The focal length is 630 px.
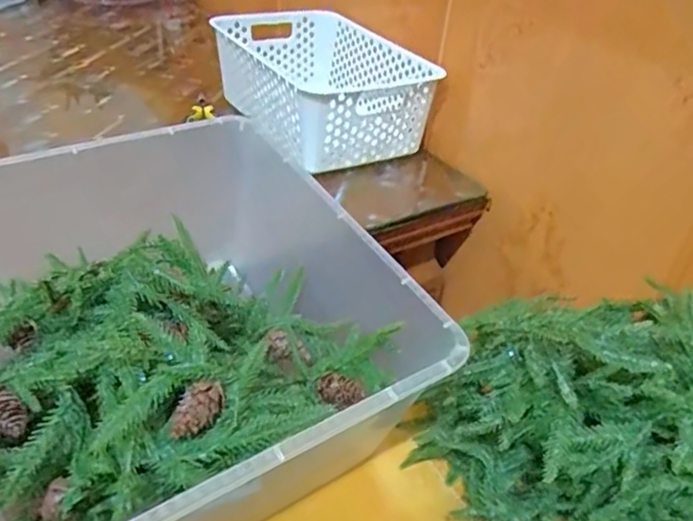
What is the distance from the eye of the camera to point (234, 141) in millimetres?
546

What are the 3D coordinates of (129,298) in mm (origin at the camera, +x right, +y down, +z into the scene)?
(-139, 25, 403)

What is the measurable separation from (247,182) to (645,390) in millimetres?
370

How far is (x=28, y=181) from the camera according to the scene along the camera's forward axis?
0.462 metres

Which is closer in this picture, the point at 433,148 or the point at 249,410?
the point at 249,410

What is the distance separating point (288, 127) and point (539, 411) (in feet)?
1.594

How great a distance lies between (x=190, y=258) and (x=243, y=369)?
11.7cm

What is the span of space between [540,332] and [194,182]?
318 millimetres

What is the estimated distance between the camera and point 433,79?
808 millimetres

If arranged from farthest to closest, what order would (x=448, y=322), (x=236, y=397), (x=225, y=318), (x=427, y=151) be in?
1. (x=427, y=151)
2. (x=225, y=318)
3. (x=448, y=322)
4. (x=236, y=397)

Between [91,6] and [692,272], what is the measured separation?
1289 millimetres

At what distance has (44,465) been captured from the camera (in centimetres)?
38.0

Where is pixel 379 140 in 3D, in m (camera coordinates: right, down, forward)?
(0.043, -0.155, 0.811)

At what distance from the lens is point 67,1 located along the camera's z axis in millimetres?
1344

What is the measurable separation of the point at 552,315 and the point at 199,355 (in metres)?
0.228

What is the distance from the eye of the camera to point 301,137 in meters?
0.769

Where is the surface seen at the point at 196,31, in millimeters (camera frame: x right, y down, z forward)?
(-341, -520, 1440)

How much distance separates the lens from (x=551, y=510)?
0.416m

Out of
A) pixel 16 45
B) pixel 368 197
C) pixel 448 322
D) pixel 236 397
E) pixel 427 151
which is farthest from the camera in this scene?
pixel 16 45

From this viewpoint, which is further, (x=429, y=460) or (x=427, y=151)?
(x=427, y=151)

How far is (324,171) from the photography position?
79.7 centimetres

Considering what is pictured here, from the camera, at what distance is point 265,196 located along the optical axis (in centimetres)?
60.1

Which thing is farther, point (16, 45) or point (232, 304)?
point (16, 45)
